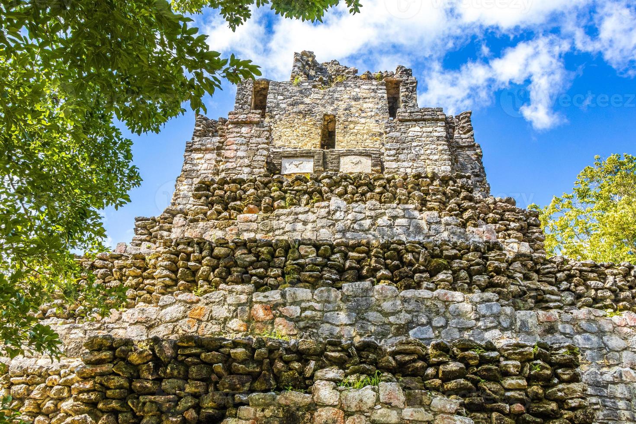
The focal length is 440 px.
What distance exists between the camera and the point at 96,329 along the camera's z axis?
5547 mm

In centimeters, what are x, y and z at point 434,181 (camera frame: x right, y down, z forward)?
(188, -50, 703)

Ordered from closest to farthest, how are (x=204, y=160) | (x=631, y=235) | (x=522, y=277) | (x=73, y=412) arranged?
(x=73, y=412), (x=522, y=277), (x=204, y=160), (x=631, y=235)

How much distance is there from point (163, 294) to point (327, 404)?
8.82ft

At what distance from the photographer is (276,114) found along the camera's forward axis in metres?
10.5

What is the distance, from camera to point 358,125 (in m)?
10.3

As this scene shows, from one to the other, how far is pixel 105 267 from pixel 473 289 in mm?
5019

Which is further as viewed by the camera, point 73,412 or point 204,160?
point 204,160

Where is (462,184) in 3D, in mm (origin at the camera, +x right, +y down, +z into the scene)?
(2335, -452, 7059)

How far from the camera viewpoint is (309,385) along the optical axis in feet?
12.7

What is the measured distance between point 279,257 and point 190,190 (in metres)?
4.54

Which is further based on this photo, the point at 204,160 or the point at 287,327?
the point at 204,160

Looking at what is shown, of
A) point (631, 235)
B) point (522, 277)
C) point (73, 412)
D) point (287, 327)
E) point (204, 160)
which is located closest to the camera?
point (73, 412)

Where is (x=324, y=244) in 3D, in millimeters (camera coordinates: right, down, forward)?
(86, 414, 5605)

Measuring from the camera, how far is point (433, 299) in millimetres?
5086

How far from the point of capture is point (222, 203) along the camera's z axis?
674 centimetres

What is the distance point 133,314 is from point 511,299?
463 cm

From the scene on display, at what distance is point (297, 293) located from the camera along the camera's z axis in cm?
511

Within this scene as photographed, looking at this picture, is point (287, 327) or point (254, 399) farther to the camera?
point (287, 327)

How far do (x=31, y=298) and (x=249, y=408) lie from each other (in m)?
2.33

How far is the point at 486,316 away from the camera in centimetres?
498

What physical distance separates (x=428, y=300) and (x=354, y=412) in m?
1.82

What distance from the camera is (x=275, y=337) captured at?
4789 millimetres
